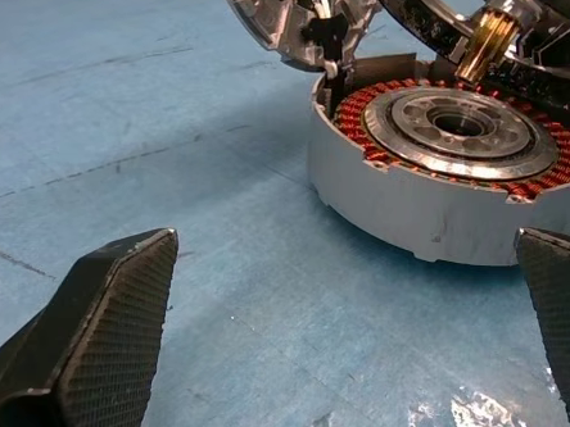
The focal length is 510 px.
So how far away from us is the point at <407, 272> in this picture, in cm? Roughly 14.6 centimeters
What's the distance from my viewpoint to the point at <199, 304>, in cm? Roughly 13.3 centimeters
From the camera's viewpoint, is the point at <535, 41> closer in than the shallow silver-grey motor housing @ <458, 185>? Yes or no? No
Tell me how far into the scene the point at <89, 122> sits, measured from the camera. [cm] Roughly 20.7 centimeters
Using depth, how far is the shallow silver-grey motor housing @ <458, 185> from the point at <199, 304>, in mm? Roughly 72 millimeters
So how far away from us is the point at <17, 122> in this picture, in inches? Roughly 8.1 inches
